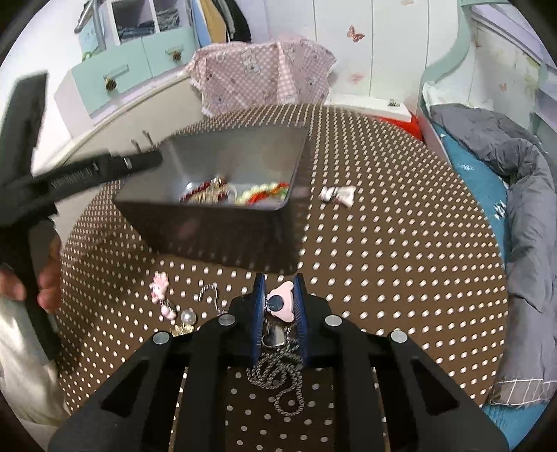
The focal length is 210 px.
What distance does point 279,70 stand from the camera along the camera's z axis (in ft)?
2.374

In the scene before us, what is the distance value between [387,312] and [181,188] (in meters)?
0.227

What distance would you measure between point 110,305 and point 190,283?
3.58 inches

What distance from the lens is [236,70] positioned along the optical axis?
31.05 inches

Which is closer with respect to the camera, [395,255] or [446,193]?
[395,255]

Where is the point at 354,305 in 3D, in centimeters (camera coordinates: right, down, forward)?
(5.0, 5.1, 12.8)

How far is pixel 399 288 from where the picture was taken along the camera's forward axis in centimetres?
12.9

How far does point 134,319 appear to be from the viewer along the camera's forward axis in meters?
0.135

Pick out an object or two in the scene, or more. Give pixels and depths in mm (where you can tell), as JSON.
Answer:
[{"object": "white bow clip", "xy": [337, 194], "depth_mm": 185}, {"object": "pink bear-shaped pendant", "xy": [280, 300]}, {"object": "thin chain", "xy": [214, 289]}, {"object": "pink charm", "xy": [161, 294], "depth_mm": 143}, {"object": "tin", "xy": [222, 222], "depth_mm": 116}]

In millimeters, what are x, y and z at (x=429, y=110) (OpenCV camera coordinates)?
(922, -711, 921)

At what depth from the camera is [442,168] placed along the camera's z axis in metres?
0.208

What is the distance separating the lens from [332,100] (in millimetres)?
1213

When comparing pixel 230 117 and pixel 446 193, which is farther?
pixel 230 117

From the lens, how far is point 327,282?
0.462 ft

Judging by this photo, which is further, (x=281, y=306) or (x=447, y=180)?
(x=447, y=180)

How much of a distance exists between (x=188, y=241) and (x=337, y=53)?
1.603 meters

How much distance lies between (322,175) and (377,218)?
75 mm

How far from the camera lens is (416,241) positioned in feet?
0.496
